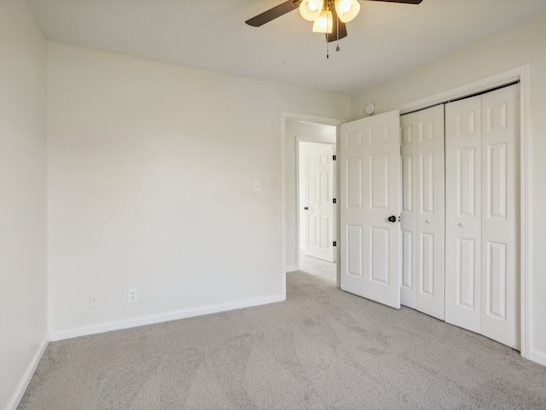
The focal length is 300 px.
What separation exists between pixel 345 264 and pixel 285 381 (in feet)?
6.30

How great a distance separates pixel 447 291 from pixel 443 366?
86 cm

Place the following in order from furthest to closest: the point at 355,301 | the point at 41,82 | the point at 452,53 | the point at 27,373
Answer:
the point at 355,301 → the point at 452,53 → the point at 41,82 → the point at 27,373

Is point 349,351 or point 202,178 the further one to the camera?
point 202,178

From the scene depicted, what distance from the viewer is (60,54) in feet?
7.55

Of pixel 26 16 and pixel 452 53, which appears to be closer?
pixel 26 16

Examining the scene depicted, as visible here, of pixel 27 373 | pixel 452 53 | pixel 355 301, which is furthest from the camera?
pixel 355 301

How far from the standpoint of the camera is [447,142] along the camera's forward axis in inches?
104

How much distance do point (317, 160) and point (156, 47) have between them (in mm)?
3471

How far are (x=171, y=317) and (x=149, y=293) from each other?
12.0 inches

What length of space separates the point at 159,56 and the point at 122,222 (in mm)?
1459

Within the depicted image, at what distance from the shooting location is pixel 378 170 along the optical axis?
3123 mm

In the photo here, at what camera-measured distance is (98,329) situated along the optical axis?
2418 mm

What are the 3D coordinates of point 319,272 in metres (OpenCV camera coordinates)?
(0.68, 1.01, 4.47)

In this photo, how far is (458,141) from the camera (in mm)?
2557

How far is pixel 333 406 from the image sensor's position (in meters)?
1.59

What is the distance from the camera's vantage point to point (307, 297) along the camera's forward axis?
3353 millimetres

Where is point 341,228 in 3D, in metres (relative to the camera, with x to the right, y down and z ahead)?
(0.81, 0.27, 3.55)

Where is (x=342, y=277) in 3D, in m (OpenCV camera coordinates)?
(0.82, 0.87, 3.57)

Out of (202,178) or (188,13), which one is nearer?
(188,13)

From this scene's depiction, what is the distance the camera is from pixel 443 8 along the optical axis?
194cm

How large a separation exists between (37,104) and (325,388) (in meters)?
2.65

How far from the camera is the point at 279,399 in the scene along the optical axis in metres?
1.65
